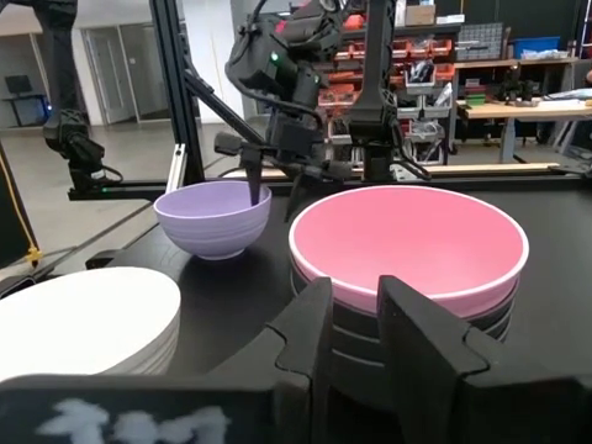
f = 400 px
### Image-frame direction for moving the lavender bowl at pixel (212, 223) into line with the gripper: left or right?
Right

### Given the fingertips' 9 centimetres straight-line range, does the pink bowl at pixel (427, 234) lie in range? Return a boolean.
False

### Determine whether a 15 centimetres forward translation of the gripper moves the fingertips beyond the point level with the lavender bowl at pixel (212, 223). Return a boolean.
False

